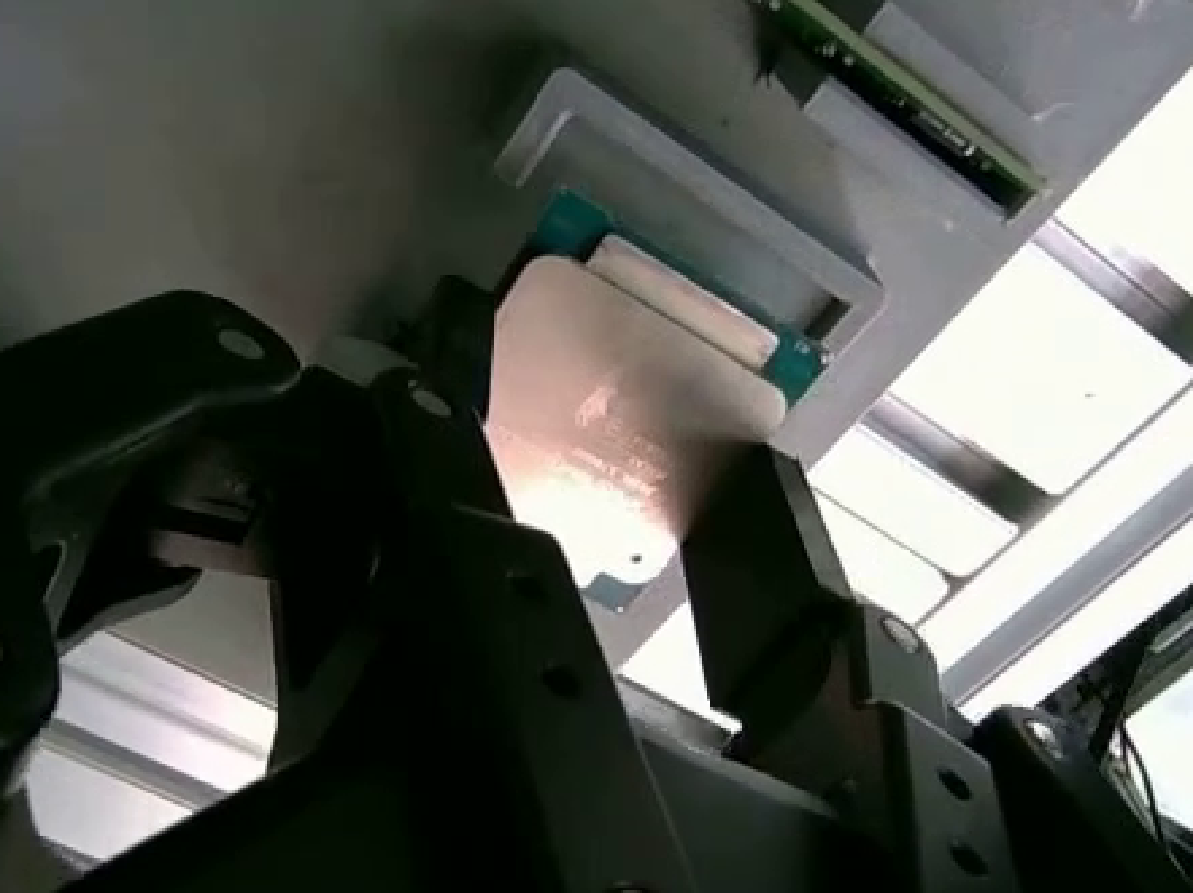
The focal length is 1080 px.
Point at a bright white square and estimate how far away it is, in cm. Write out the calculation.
Pixel: (1037, 376)
Endpoints: (986, 452), (1105, 303)
Span in the image = √((1105 − 986)² + (452 − 303)²) = 191 px
Real span ≈ 3.1 cm
Distance from the camera = focal length × real span ÷ span in the image = 1080 × 3.1 ÷ 191 = 17.5 cm
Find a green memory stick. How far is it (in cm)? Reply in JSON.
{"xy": [881, 79], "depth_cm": 12.6}
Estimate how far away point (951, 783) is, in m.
0.094
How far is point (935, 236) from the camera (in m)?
0.160
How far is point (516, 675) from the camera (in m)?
0.077
